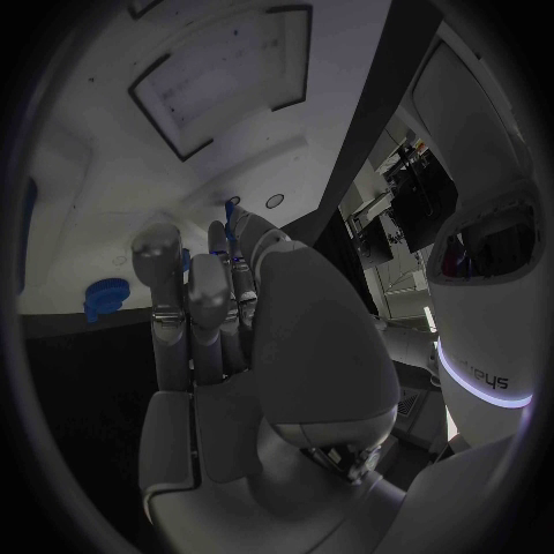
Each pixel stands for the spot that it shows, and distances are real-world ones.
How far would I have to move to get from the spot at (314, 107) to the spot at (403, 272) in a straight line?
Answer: It's about 395.8 cm.
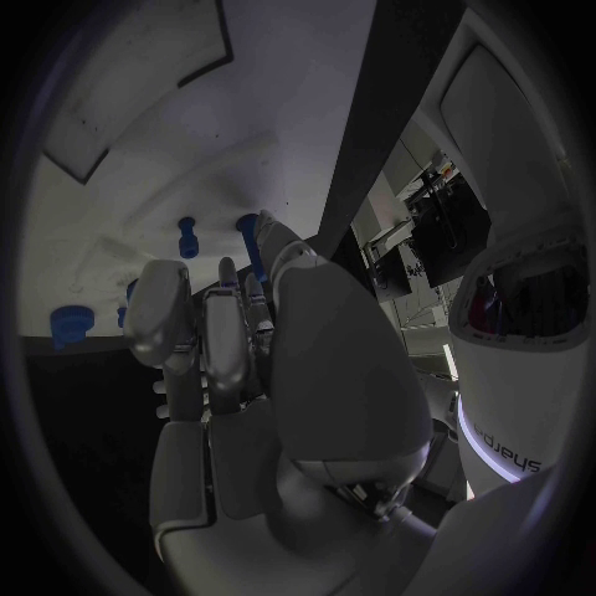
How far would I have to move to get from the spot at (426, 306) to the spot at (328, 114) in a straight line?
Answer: It's about 381.7 cm.
